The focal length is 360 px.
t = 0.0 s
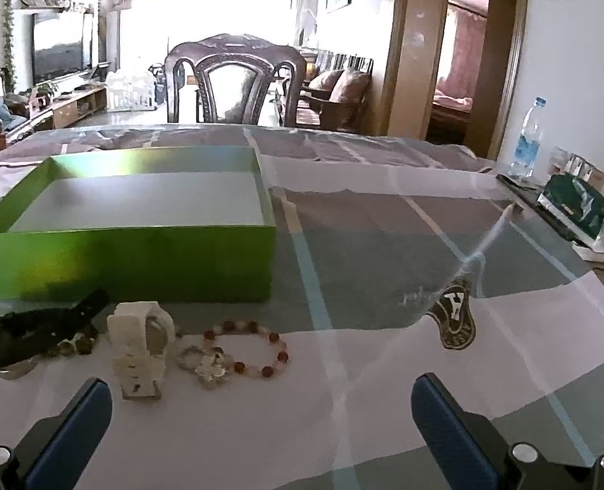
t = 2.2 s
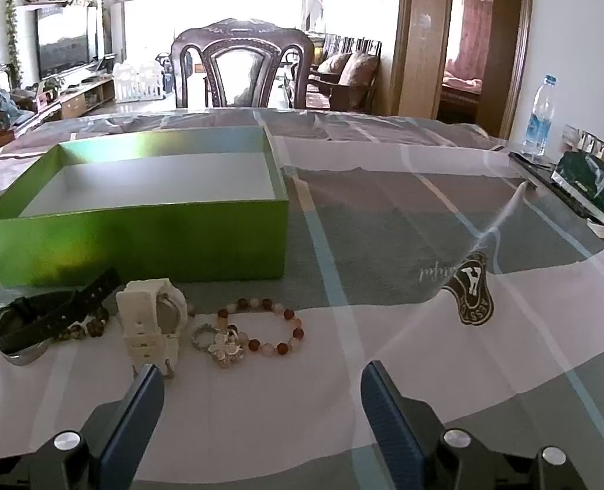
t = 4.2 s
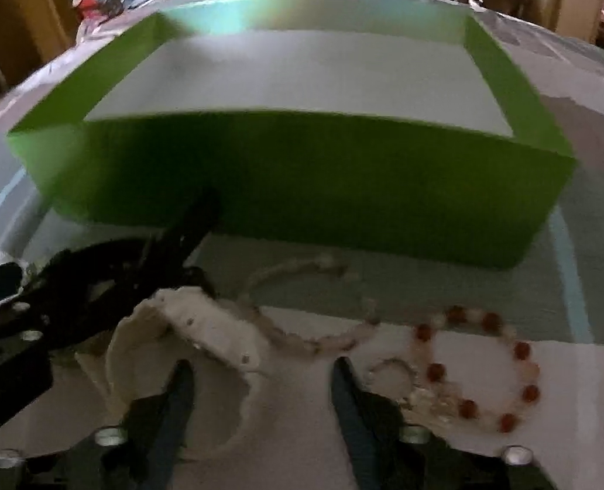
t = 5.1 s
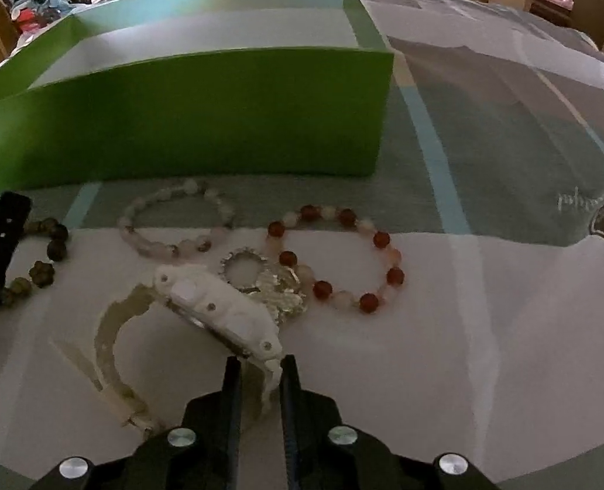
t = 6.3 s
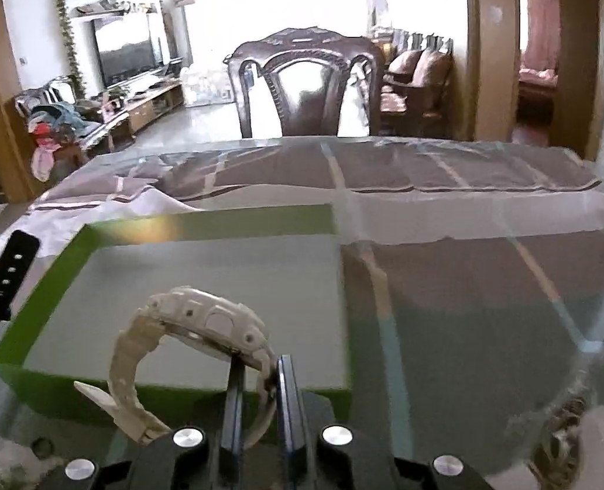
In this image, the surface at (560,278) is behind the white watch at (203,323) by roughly 24.6 centimetres.
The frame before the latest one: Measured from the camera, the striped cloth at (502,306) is 14.8 centimetres away.
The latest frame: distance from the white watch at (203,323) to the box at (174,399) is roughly 11.5 centimetres
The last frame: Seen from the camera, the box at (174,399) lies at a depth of 18.9 centimetres.
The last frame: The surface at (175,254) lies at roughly 36.6 centimetres from the camera.
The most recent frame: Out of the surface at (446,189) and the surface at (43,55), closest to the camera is the surface at (446,189).
